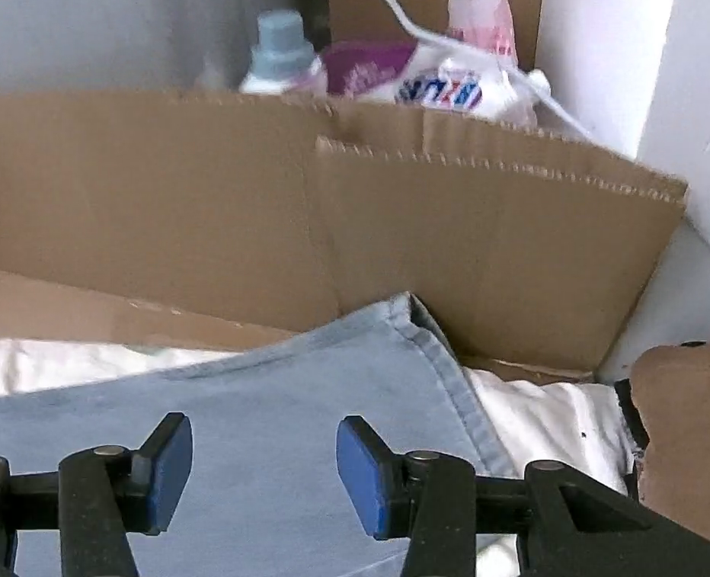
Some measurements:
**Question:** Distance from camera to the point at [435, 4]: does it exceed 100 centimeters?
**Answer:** No.

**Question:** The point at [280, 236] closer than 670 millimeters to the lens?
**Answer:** Yes.

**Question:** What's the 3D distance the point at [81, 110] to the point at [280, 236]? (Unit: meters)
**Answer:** 0.188 meters.

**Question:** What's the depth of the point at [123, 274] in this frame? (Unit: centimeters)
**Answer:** 50.4 centimeters.

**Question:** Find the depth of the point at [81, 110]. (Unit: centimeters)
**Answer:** 38.9 centimeters.

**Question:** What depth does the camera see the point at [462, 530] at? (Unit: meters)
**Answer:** 0.071 meters.

